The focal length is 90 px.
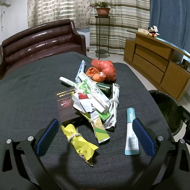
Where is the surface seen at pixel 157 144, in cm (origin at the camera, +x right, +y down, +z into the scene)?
(5.3, 4.2, 5.5)

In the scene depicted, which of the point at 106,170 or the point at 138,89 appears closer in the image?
the point at 106,170

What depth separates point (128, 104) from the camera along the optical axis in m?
0.187

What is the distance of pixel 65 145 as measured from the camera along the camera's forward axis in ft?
0.420

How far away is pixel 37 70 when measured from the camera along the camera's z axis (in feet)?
1.064

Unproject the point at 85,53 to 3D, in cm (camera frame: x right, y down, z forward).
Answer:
(-19.8, -84.6, 171.0)

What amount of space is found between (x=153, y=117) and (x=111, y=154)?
0.377 feet

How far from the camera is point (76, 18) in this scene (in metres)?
1.559

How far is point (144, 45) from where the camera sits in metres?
1.031

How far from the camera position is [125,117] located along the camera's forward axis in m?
0.165

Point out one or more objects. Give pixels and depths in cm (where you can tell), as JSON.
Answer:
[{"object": "dark brown box", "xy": [66, 106], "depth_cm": 16.3}, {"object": "yellow wrapper", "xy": [79, 141], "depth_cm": 11.0}, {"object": "bin", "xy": [167, 110], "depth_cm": 33.3}, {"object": "teal-and-white tube", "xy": [131, 131]}, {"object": "dark-clothed table", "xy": [15, 102]}, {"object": "brown leather sofa", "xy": [37, 45], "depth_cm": 142.6}]

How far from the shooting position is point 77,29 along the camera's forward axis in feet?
5.852

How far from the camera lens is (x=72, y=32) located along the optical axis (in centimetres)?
165.8

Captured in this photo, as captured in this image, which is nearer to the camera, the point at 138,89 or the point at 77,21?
the point at 138,89

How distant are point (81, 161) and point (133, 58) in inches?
65.96

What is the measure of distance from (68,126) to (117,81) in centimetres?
17.9

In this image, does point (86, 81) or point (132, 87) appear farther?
point (132, 87)

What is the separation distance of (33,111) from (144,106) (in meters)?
0.257
